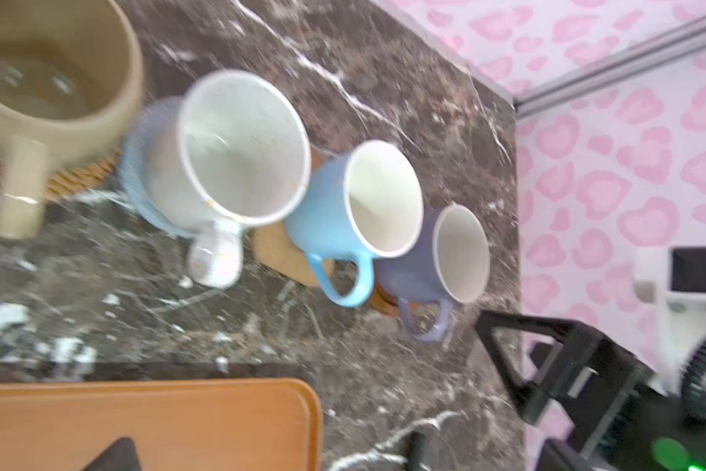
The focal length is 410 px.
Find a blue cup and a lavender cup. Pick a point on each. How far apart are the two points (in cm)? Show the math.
Blue cup: pixel (371, 218), depth ≈ 37.5 cm
Lavender cup: pixel (441, 272), depth ≈ 39.8 cm
Offset in the image plane ≈ 8.4 cm
Depth offset = 39.8 - 37.5 = 2.3 cm
Total distance = sqrt(offset in the image plane^2 + depth offset^2) = sqrt(8.4^2 + 2.3^2) = 8.7 cm
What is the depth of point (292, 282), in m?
0.382
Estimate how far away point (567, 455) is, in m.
0.084
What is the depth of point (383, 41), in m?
0.511
